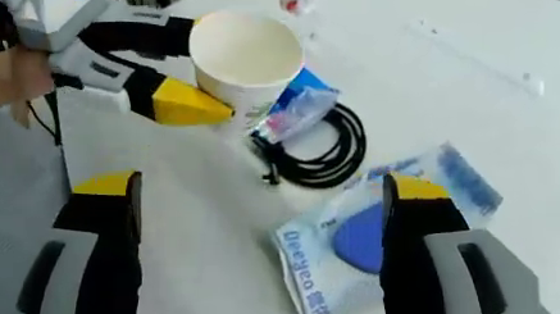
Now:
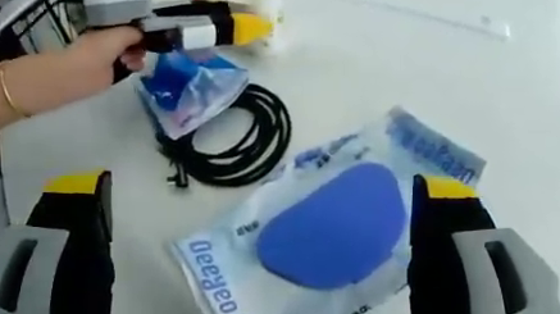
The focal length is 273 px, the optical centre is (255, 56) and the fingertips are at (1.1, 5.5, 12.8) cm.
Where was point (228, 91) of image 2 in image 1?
[321, 108]
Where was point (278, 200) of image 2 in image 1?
[353, 204]
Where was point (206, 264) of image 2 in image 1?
[296, 250]
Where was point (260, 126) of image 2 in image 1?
[342, 141]
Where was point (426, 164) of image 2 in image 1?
[460, 192]
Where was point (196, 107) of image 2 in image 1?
[294, 117]
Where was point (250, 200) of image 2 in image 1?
[332, 202]
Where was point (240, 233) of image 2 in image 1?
[322, 227]
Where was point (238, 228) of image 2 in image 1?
[322, 223]
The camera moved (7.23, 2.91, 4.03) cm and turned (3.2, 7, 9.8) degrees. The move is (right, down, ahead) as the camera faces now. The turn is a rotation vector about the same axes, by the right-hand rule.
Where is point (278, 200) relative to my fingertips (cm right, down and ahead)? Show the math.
Match in image 1: (353, 204)
Lens distortion: too large to triangulate
Estimated depth: about 18.2 cm
Right of the camera: about 1.8 cm
Down from the camera: about 10.7 cm
From the fingertips = (right, down, depth) - fingertips = (1.8, 10.7, 18.2) - (1.1, 5.5, 12.8) = (0.7, 5.2, 5.4) cm
Would closing now pinch that exact spot? no
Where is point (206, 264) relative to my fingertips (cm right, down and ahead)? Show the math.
Match in image 1: (296, 250)
Lens distortion: too large to triangulate
Estimated depth: about 13.7 cm
Right of the camera: about -3.1 cm
Down from the camera: about 13.5 cm
From the fingertips = (right, down, depth) - fingertips = (-3.1, 13.5, 13.7) - (1.1, 5.5, 12.8) = (-4.2, 8.0, 0.9) cm
Would closing now pinch that exact spot? no
